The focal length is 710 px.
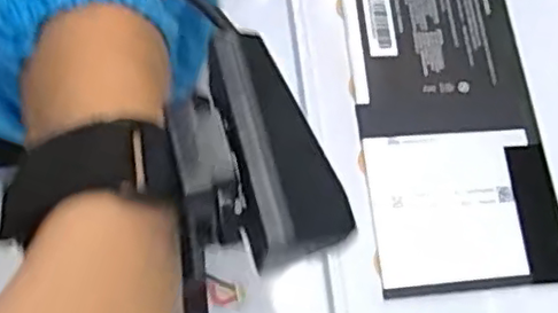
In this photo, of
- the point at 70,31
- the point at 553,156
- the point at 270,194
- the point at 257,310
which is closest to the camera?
the point at 270,194

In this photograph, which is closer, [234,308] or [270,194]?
[270,194]

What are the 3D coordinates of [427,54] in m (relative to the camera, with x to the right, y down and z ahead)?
(0.078, -0.053, 0.363)

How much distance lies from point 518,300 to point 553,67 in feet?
0.42

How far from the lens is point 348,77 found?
0.36m

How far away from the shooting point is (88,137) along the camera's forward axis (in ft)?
0.66

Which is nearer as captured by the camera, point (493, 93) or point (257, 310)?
point (257, 310)

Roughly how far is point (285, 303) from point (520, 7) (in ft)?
0.69

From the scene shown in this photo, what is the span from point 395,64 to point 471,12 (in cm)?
5.4

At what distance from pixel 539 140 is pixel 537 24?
0.07 meters

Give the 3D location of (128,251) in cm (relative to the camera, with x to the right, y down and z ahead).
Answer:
(-3.9, 2.5, 19.0)

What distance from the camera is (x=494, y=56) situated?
366 mm

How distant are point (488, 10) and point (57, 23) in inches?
9.38

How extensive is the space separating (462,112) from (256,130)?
17.4 cm

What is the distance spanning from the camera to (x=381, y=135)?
0.34 metres

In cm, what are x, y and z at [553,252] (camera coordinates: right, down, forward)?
(12.8, 4.5, 32.2)

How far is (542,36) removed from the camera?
37.3cm

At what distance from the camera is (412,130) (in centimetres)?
34.6

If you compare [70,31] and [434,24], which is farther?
[434,24]

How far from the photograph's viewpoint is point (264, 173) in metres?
0.20

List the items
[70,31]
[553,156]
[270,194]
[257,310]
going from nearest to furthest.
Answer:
1. [270,194]
2. [70,31]
3. [257,310]
4. [553,156]

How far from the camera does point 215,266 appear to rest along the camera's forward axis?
315mm

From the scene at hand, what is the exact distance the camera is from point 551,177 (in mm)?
336
